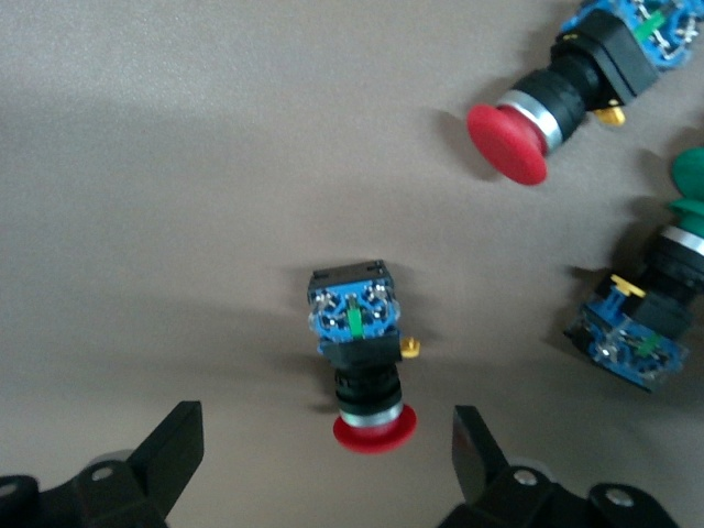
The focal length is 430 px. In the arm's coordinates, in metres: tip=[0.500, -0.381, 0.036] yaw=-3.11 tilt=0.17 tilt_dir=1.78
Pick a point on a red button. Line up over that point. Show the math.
Red button: pixel (362, 354)
Going straight down, the gripper lands at: (331, 370)
Gap right in the image: about 0.014 m
Gap up in the image: about 0.023 m
Image right, in the arm's axes = (cos(yaw), sin(yaw)) = (cos(-3.11), sin(-3.11)) = (-1.000, -0.032)
Image up, in the arm's axes = (-sin(yaw), cos(yaw)) = (0.032, -1.000)
Move = gap right * image right + gap up * image up = 0.014 * (-1.000, -0.032) + 0.023 * (0.032, -1.000) = (-0.013, -0.023) m
Goal = tip + move = (0.500, -0.381) + (-0.013, -0.023) = (0.487, -0.404) m
Length of the move = sqrt((-0.013)^2 + (-0.023)^2) = 0.026 m
Lined up before the move (within 0.02 m)? 0.026 >= 0.02, so no
